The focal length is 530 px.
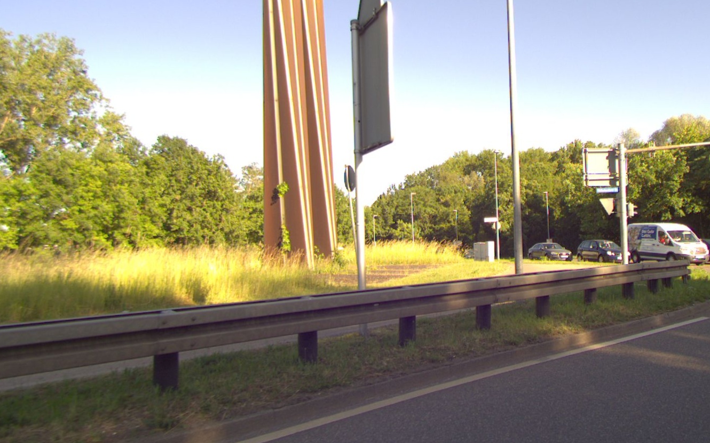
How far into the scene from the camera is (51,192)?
48.3 meters

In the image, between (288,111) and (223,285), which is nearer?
(223,285)

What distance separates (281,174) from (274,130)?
1.48 meters

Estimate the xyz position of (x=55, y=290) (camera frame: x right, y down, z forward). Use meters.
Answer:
(-5.06, 1.14, 9.58)

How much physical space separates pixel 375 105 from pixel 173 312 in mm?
5260

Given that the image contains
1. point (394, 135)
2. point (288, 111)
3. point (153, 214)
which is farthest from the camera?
point (153, 214)

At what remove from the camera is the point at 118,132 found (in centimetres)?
7133

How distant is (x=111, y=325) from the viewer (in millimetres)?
8482

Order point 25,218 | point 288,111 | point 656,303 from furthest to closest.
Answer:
point 25,218
point 288,111
point 656,303

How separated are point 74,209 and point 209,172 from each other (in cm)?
1959

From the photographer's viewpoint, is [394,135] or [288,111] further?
[288,111]

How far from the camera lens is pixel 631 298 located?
8638 millimetres

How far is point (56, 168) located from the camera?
49.6 meters

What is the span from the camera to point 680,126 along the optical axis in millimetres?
66560

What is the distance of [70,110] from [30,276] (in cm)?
7467

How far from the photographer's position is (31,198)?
163 feet

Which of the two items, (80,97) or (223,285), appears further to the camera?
(80,97)

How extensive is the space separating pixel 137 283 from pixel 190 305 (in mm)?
1434

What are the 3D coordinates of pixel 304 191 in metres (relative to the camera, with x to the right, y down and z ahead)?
(-1.75, -1.03, 19.01)

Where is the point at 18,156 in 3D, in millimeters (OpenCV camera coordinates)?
(-37279, -6979, 63277)

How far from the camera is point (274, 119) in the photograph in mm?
19098

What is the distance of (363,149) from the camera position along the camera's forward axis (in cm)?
688

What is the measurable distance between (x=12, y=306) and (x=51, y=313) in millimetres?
547
